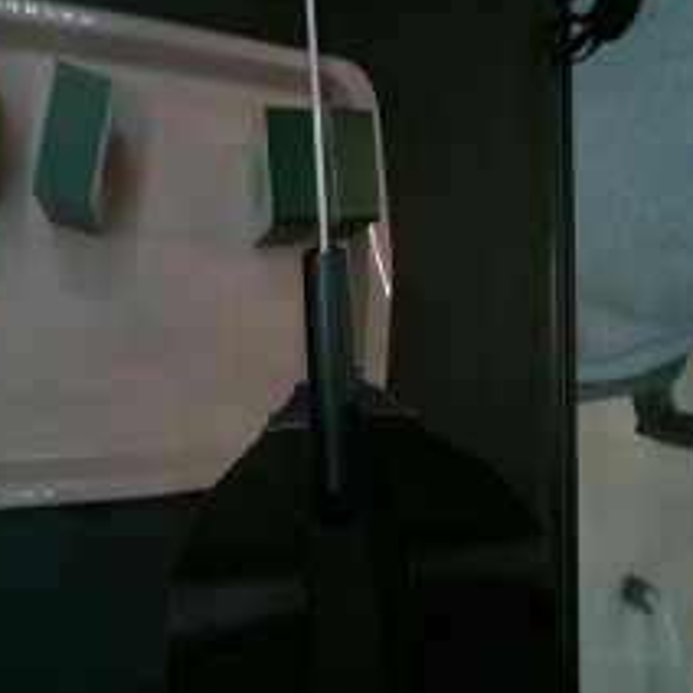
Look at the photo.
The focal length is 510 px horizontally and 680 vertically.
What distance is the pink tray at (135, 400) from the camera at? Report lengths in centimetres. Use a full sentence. Looking through the camera, the pink tray at (135, 400) is about 20 centimetres away.
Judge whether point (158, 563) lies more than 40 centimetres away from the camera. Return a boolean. False
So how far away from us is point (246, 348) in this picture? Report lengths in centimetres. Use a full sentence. Relative to the camera, point (246, 348) sits at a depth of 22 centimetres.
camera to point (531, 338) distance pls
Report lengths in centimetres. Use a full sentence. From the viewpoint of this photo, point (531, 338) is 29 centimetres away.
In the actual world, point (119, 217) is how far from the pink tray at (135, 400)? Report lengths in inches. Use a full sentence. Measured point to point, point (119, 217) and the pink tray at (135, 400) are 2 inches apart.
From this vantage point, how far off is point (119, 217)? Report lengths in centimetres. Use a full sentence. Relative to the camera, point (119, 217) sits at a depth of 19 centimetres.
